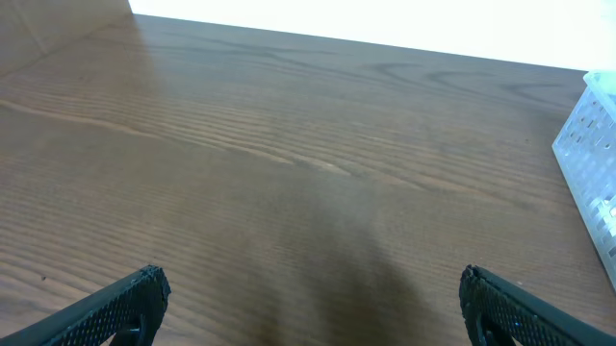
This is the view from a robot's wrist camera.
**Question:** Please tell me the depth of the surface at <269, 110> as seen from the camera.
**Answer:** 40.2 centimetres

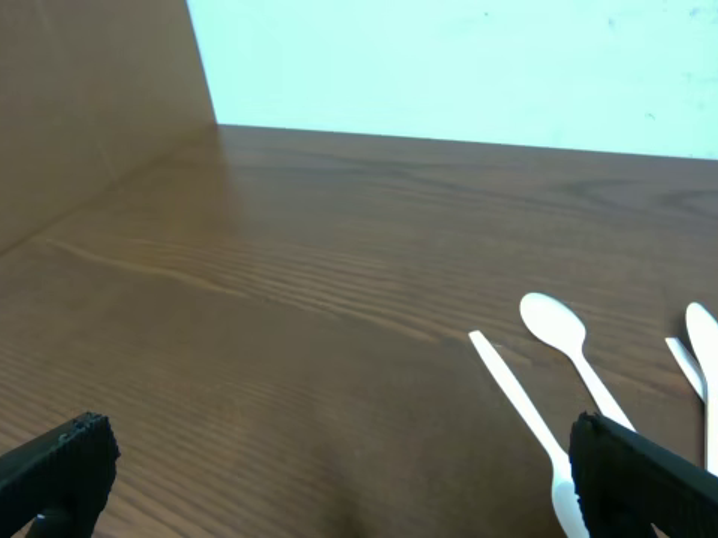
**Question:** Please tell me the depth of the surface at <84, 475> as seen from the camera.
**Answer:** 8.5 centimetres

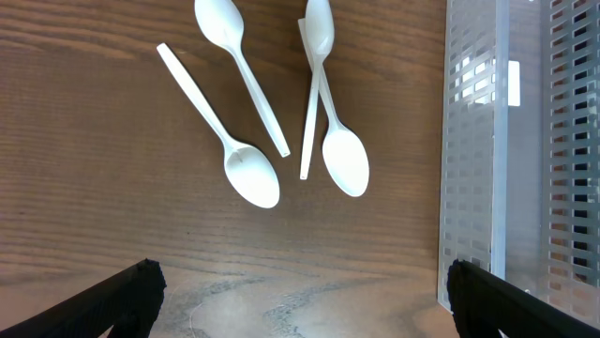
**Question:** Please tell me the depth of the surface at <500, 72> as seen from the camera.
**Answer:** 20.4 centimetres

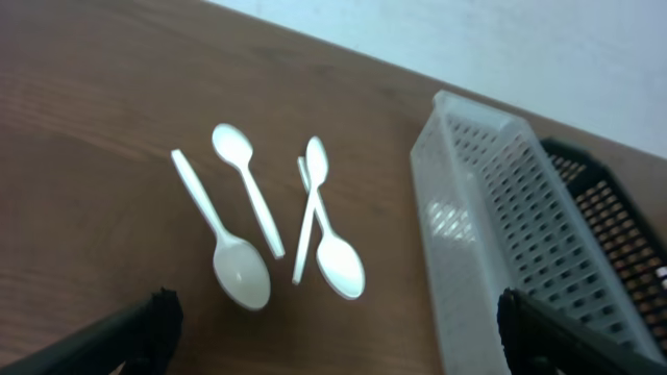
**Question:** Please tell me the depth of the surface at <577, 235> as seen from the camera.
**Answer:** 30.6 centimetres

